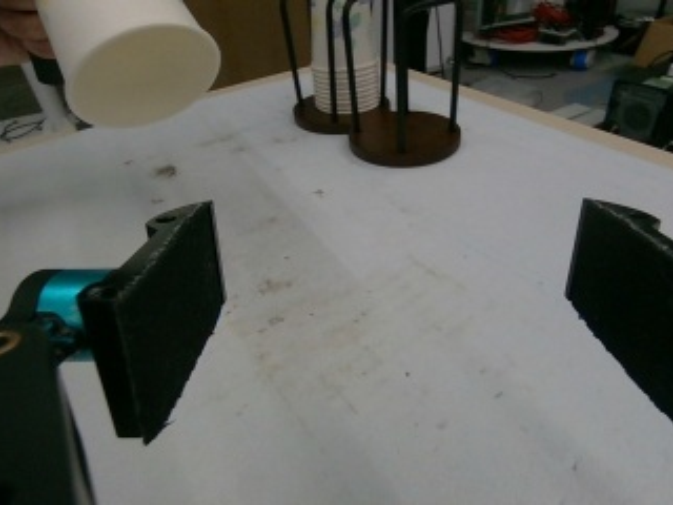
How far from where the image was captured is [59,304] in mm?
78

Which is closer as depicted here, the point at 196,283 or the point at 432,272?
the point at 196,283

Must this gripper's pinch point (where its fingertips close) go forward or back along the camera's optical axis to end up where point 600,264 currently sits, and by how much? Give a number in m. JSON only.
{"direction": "back", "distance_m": 0.021}

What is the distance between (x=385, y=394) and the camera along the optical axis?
0.220 metres

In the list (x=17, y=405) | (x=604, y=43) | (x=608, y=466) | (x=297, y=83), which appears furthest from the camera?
(x=604, y=43)

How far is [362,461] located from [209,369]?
9.6 centimetres

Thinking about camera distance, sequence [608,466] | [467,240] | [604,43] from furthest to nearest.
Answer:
[604,43] → [467,240] → [608,466]

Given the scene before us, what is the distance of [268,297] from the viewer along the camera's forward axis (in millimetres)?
283

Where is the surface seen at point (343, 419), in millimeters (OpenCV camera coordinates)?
(4, 78, 212)

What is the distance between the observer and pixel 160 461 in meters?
0.205

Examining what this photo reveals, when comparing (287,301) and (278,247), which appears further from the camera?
(278,247)

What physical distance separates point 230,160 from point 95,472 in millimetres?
297

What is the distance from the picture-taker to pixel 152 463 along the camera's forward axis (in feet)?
0.671

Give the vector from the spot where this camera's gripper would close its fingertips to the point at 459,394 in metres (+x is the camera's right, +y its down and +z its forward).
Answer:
(0.045, 0.062, 0.104)

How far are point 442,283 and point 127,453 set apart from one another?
18.8 centimetres

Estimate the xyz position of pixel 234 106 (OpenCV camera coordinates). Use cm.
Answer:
(-12.2, -17.6, 55.7)

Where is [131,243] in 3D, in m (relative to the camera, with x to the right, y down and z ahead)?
(-0.150, -0.007, 0.343)

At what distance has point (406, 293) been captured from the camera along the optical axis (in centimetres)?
27.5

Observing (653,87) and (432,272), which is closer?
(432,272)

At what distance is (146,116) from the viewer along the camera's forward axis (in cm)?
21.9

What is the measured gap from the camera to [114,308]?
66 millimetres

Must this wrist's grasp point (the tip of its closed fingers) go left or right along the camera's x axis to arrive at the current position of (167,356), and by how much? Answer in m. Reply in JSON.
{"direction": "left", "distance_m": 0.044}

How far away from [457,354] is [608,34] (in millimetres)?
2867

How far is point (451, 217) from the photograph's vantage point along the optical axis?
0.333 metres

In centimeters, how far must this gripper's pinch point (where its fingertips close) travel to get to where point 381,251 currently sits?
19.8

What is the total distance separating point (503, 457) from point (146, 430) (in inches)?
6.50

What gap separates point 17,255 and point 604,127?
160.4cm
